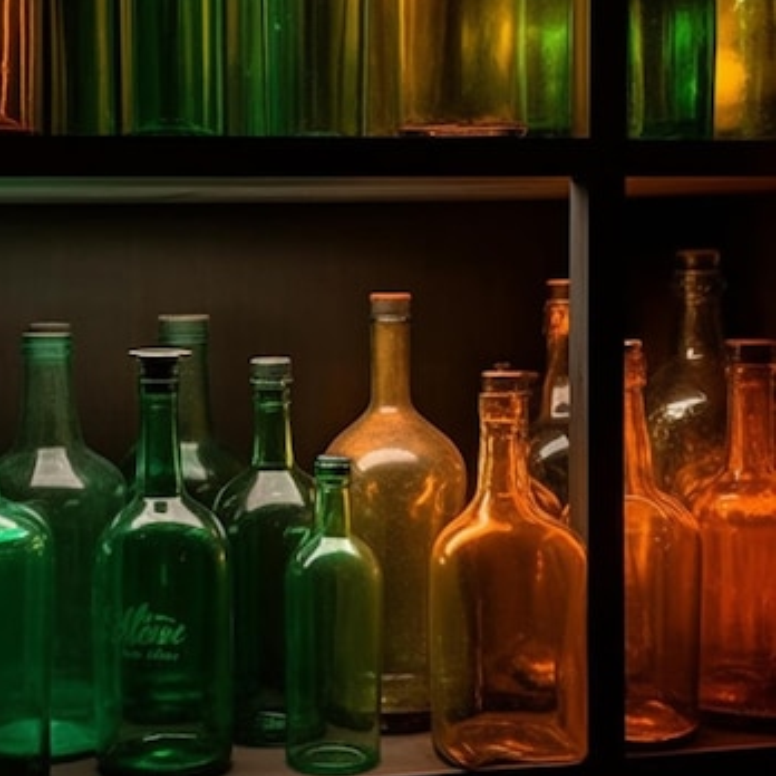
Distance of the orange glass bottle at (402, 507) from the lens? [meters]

1.745 meters or so.

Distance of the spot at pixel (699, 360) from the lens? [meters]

1.828 meters or so.

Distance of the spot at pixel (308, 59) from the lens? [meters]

1.632 meters or so.

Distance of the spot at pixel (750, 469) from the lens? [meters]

1.716 meters or so.

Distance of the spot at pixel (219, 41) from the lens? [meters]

1.624 meters or so.

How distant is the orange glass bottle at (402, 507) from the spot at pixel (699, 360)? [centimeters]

Somewhere around 25.9 centimeters.

